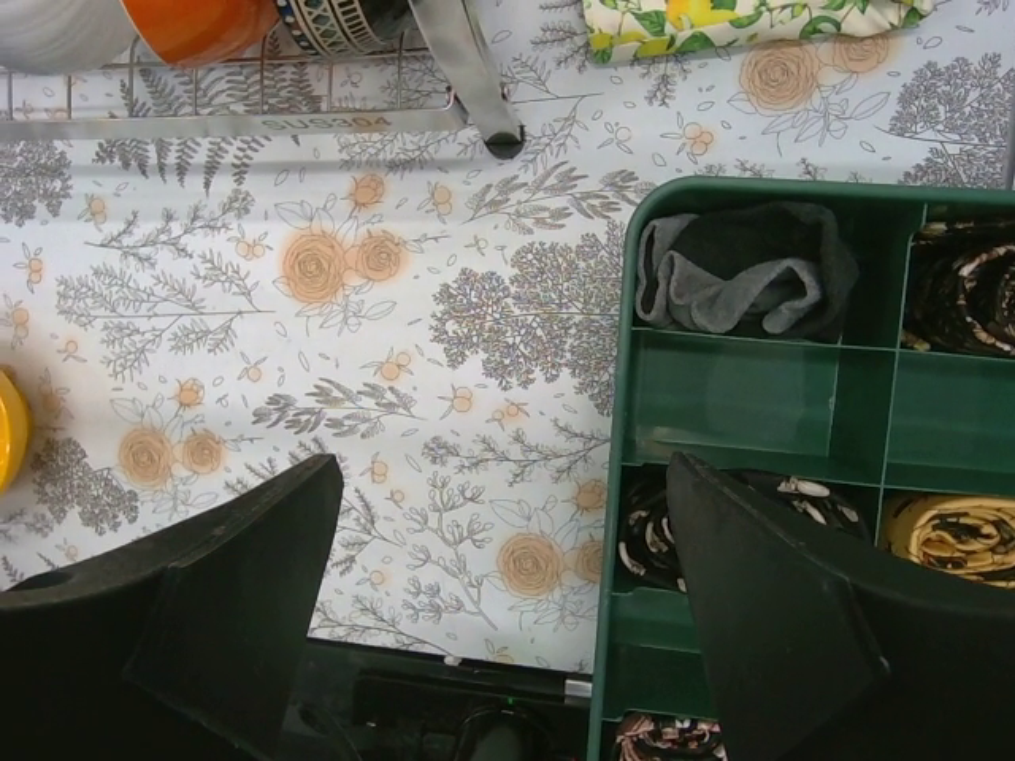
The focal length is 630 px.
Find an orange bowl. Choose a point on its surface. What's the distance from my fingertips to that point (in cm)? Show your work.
Where the fingertips would meet: pixel (502, 468), depth: about 14.9 cm
Orange bowl: pixel (192, 32), depth: about 26.9 cm
Ahead = object depth - fingertip depth = 26.9 - 14.9 = 12.0 cm
Right of the fingertips: about -13.6 cm
Down from the fingertips: about -17.4 cm
Total distance = sqrt(ahead^2 + right^2 + down^2) = sqrt(12.0^2 + (-13.6)^2 + (-17.4)^2) = 25.1 cm
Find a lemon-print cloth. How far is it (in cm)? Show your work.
Position in the image: (628, 30)
Edges: (589, 31), (882, 31)
Apparent size = 882 - 589 = 293 px
True size: about 14.5 cm
Distance = focal length * true size / apparent size = 630 * 14.5 / 293 = 31.2 cm
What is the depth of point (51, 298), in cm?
40.6
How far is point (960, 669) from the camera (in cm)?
5.2
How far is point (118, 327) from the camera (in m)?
0.400
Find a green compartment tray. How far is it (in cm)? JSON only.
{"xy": [861, 413], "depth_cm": 29.4}
